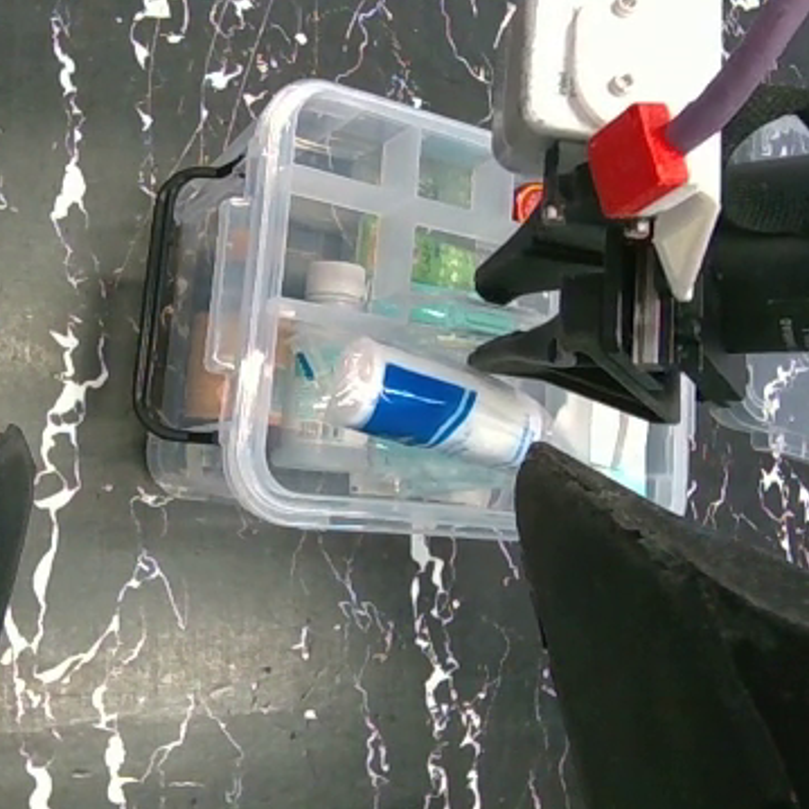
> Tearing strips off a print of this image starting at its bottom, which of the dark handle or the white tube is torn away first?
The white tube
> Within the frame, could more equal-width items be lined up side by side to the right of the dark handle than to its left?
Yes
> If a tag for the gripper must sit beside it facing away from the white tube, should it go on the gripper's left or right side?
Left
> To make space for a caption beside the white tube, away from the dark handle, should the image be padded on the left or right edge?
Right
